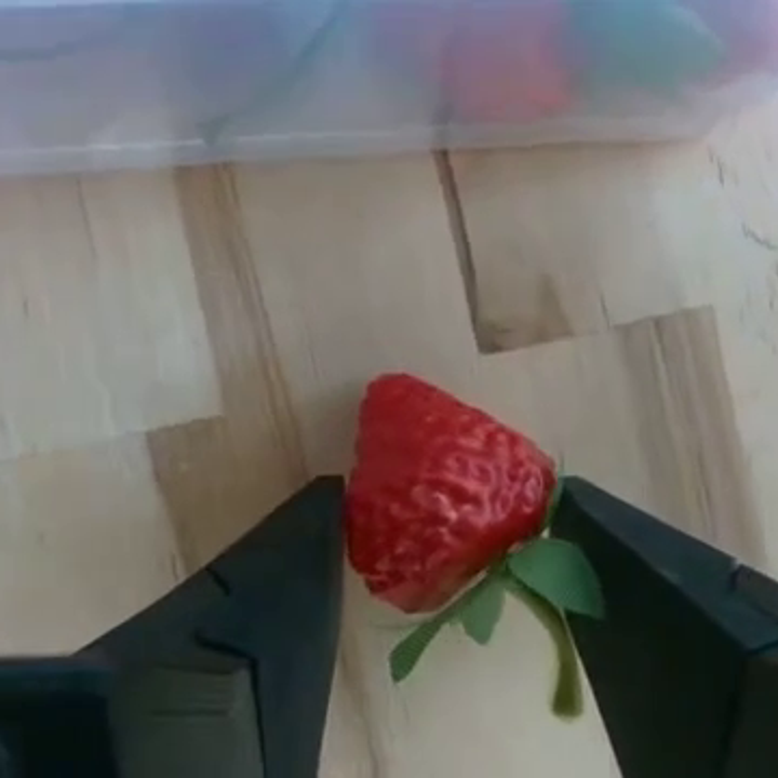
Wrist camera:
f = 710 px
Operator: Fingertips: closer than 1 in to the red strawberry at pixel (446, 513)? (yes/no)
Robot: Yes.
